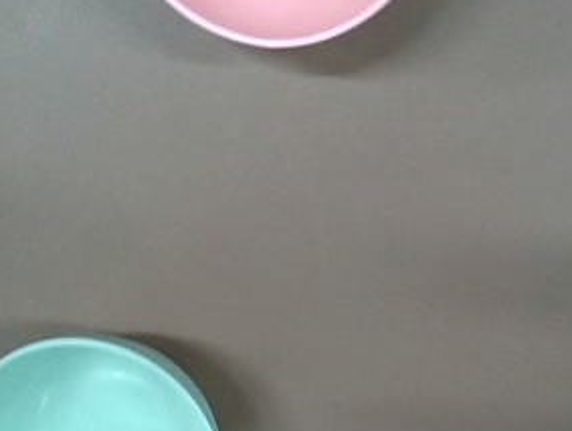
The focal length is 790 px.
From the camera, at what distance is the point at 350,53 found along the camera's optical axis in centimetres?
38.3

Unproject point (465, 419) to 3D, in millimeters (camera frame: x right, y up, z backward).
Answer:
(96, -108, -403)

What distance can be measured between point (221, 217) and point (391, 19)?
0.413 ft

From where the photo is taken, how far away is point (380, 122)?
386 millimetres

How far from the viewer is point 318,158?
1.286 feet

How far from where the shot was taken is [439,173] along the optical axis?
386 millimetres

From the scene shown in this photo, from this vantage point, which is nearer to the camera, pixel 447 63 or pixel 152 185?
pixel 447 63

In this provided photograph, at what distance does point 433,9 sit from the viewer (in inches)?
14.76

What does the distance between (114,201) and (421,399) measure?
7.48 inches

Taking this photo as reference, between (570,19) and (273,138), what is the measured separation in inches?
5.88

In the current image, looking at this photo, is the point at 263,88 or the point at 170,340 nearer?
the point at 263,88

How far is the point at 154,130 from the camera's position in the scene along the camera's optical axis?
0.400 m

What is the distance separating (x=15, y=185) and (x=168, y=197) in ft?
0.264

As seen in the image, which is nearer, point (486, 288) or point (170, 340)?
point (486, 288)

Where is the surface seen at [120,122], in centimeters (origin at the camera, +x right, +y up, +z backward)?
(-8.2, 4.5, -40.2)

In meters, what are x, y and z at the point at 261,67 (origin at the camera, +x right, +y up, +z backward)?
(-0.011, 0.070, -0.389)

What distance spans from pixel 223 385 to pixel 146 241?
0.087 m

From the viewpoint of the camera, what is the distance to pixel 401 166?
0.388 m

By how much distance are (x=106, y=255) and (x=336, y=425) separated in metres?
0.152

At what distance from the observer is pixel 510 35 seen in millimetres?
372

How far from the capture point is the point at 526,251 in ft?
1.267
